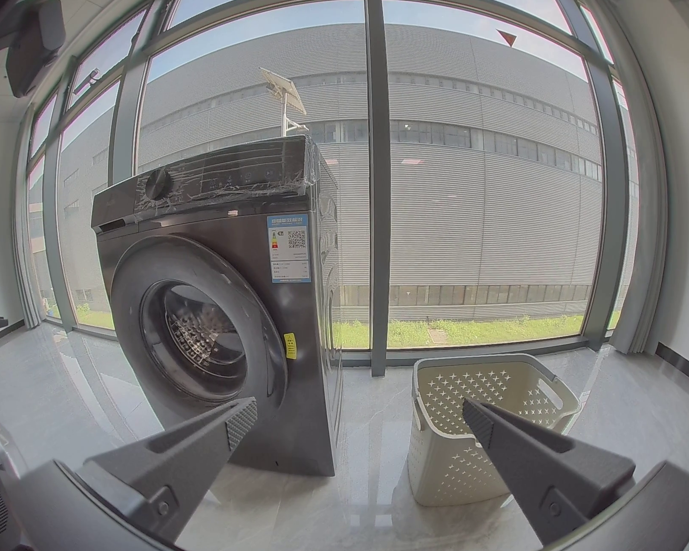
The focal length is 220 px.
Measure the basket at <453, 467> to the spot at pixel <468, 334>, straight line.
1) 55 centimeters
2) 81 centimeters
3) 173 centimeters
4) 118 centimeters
2

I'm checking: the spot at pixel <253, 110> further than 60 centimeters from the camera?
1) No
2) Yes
2

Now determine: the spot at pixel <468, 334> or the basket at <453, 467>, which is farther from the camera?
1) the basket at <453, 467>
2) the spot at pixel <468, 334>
2

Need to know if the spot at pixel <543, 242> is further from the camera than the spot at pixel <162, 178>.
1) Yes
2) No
1

